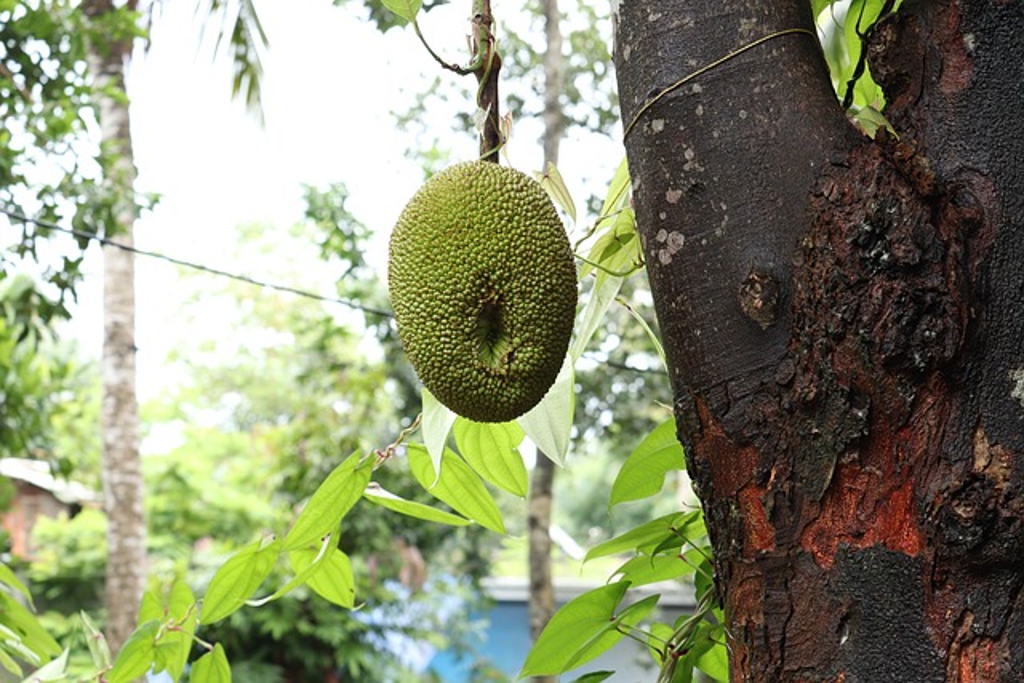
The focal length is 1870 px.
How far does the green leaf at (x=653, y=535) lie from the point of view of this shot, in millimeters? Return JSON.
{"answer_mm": 2264}
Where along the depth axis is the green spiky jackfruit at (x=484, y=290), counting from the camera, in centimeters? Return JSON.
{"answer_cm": 199.1}
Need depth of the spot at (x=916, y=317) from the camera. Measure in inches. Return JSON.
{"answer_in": 67.5}
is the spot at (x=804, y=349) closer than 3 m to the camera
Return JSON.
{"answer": true}
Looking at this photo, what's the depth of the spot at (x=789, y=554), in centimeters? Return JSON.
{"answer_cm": 175.5}
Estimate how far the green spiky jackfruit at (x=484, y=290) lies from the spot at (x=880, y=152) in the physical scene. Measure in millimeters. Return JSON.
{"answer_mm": 452}
